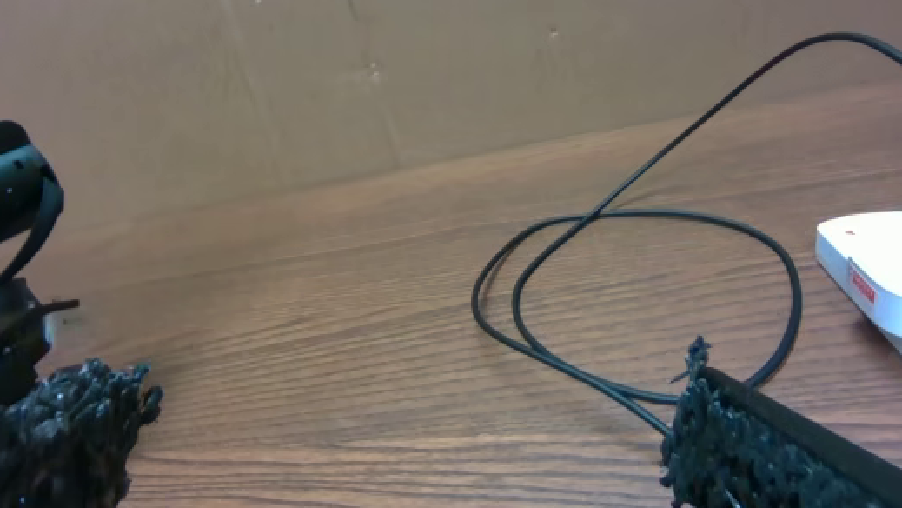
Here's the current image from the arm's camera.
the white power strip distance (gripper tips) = 31.5 cm
